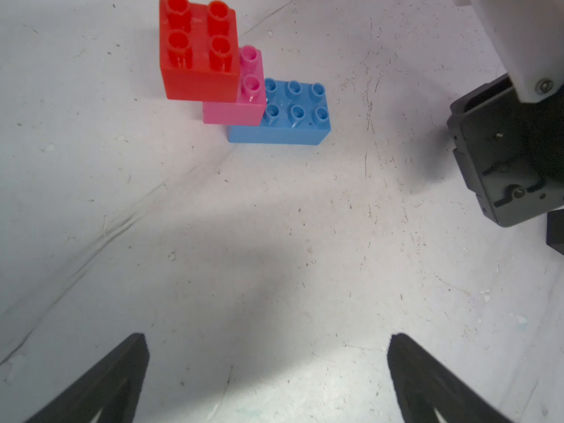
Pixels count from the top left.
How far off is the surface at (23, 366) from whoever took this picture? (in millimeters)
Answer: 104
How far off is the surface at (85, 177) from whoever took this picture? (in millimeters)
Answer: 127
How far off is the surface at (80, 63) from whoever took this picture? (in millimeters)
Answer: 138
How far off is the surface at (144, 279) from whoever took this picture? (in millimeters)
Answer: 126
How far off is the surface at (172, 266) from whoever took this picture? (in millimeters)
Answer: 131
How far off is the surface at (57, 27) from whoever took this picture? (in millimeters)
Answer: 138
